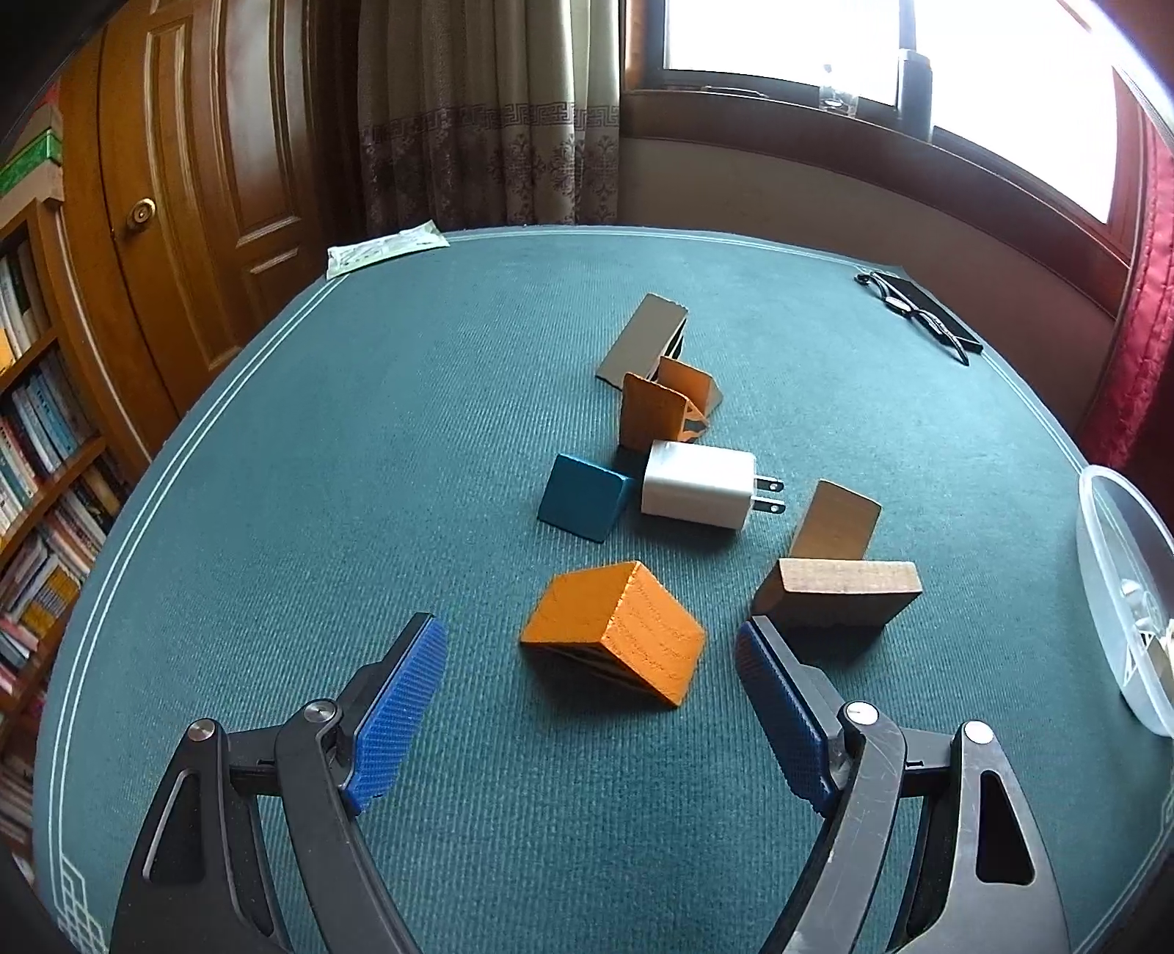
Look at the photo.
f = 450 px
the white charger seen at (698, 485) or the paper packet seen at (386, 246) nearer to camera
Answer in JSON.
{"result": "white charger"}
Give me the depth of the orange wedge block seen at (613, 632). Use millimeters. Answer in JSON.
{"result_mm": 119}
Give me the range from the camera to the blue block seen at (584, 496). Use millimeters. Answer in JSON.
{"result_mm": 173}
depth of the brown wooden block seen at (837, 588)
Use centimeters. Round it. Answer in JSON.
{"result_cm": 13}
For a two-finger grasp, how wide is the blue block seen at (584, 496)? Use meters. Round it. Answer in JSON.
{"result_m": 0.03}
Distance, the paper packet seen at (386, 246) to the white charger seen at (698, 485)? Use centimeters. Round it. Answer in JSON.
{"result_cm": 48}
